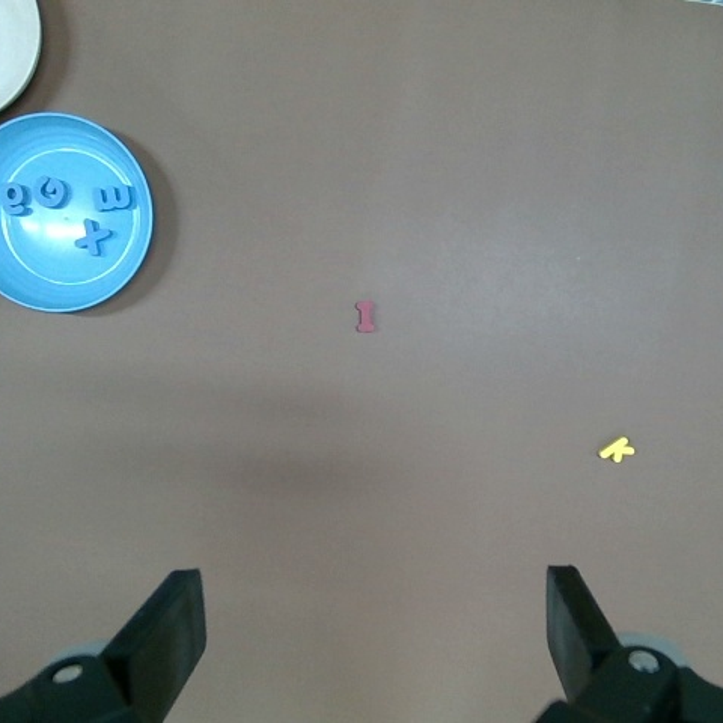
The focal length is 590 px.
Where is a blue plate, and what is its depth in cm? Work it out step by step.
Position in the image: (54, 207)
Opposite edges: (54, 113), (54, 311)
Size in the image = 311 − 113 = 198 px
Real size ≈ 19.7 cm
Distance from the camera = focal length × real size / size in the image = 590 × 19.7 / 198 = 58.7 cm
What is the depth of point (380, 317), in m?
0.619
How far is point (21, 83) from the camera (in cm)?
58.3
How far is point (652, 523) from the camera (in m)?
0.638
